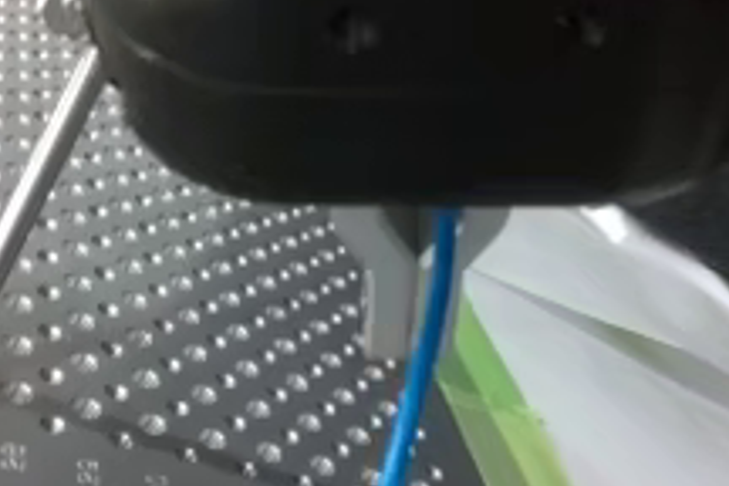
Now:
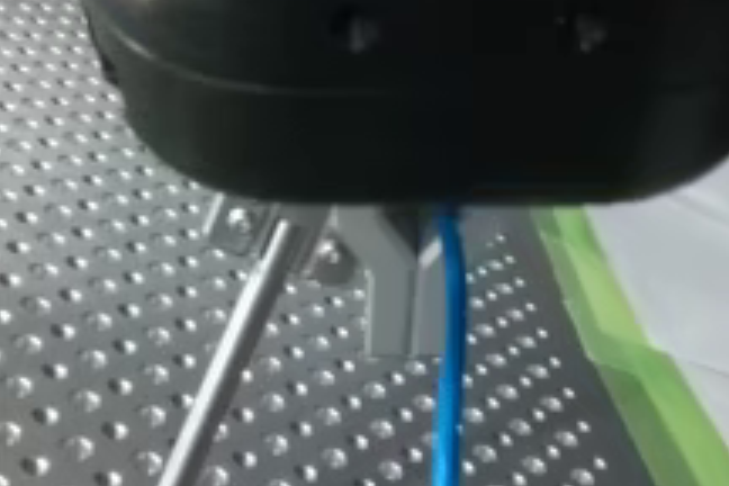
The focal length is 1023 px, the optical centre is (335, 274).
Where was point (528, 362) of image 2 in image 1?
[315, 246]
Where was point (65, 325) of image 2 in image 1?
out of view
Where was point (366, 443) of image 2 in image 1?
[168, 292]
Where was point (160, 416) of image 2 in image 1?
out of view
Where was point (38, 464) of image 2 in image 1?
out of view
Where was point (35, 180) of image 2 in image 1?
out of view
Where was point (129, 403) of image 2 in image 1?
out of view
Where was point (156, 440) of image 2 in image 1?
out of view
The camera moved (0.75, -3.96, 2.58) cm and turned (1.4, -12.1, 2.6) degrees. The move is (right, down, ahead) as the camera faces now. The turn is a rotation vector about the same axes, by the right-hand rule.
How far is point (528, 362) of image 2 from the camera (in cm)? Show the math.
Same point in image 1: (315, 246)
Lens distortion: small
Corrected for the turn = (315, 246) rotated by (-1.4, 12.1, -2.6) degrees = (533, 267)
Shift in y = 267 - 362 = -95 px
Pixels from centre = 267 - 274 = -7 px
Depth = (focal length * move down - pixels from centre * move ahead) / shift = (1023 * (-3.96) - (-7) * 2.58) / (-95) = (-4051.08 - (-18.06)) / (-95) = -4033.02 / (-95) = 42.5 cm
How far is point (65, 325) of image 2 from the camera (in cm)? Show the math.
Same point in image 1: out of view, so can't triangulate
Estimated depth ≈ 33.1 cm
